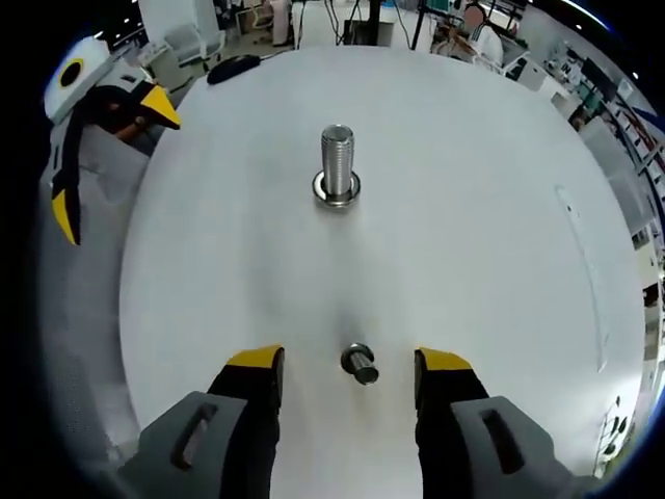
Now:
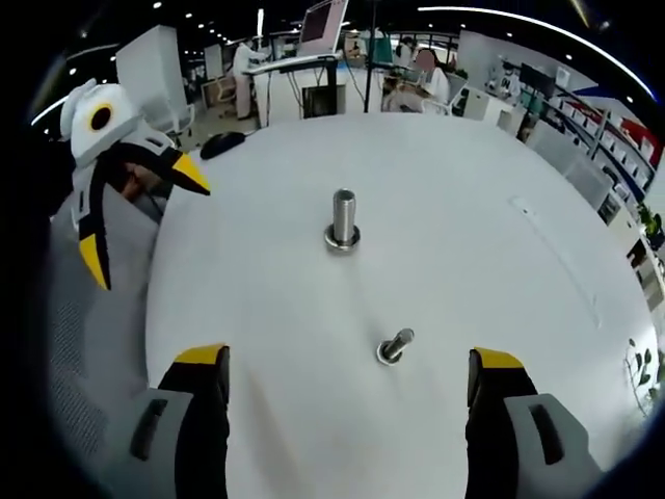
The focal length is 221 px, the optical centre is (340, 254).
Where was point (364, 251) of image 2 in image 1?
[363, 209]
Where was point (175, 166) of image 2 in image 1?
[143, 102]
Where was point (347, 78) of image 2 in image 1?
[395, 18]
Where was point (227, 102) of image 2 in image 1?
[262, 29]
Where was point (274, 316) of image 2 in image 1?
[240, 278]
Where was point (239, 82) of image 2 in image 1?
[277, 11]
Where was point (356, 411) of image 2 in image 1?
[308, 407]
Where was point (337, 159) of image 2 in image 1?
[360, 91]
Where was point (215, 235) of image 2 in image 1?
[199, 171]
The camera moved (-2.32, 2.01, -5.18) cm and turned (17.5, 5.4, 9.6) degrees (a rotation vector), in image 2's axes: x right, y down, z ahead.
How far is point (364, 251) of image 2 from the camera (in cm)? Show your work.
Same point in image 1: (363, 209)
Lens distortion: small
With the camera's turn undone = (363, 209) rotated by (-17.5, -5.4, -9.6) degrees = (340, 276)
Parallax in y = 276 − 251 = 25 px
Pixels from centre = 276 − 254 = 22 px
Depth = (focal length × move down − pixels from centre × move ahead) / parallax = (221 × 2.01 − 22 × (-5.18)) / 25 = (444.21 − (-113.96)) / 25 = 558.17 / 25 = 22.3 cm
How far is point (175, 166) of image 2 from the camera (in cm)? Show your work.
Same point in image 1: (143, 102)
Lens distortion: too large to triangulate
Depth by eye ≈ 14.4 cm
